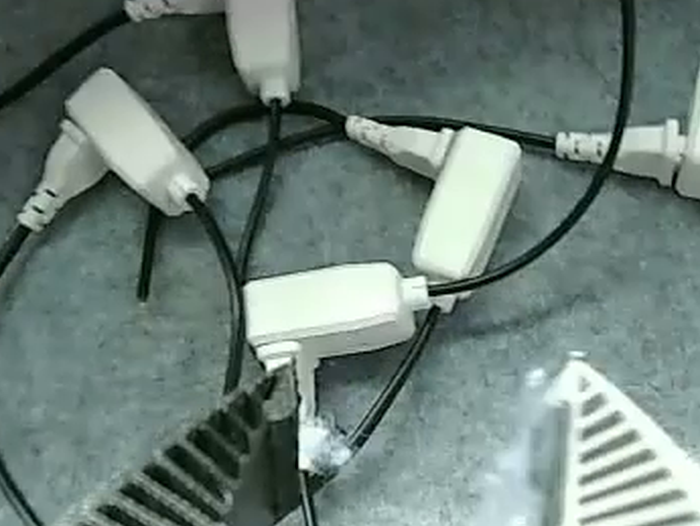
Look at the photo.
What's the distance from my viewpoint to point x=354, y=490? Use a full sentence.

In camera coordinates, point x=354, y=490 has a depth of 288 millimetres.

How much is the distance from point x=479, y=122 to point x=414, y=230? Use a full sentence.

The 3D distance between point x=479, y=122 and point x=414, y=230 comes to 45 millimetres.

Tell me how far it is between point x=670, y=137 and point x=473, y=33. Use a full sentence.

Taking depth into account, point x=670, y=137 and point x=473, y=33 are 81 millimetres apart.

What distance is point x=396, y=457 from the camera at? Use a full sentence.

Point x=396, y=457 lies at roughly 290 millimetres from the camera.

Range to point x=67, y=161? Use a full sentence.

From where the picture was taken, point x=67, y=161 is about 310 millimetres away.

Please tell me the depth of point x=479, y=122 as seen from the camera. Use a full sentence.

Point x=479, y=122 sits 319 millimetres from the camera.

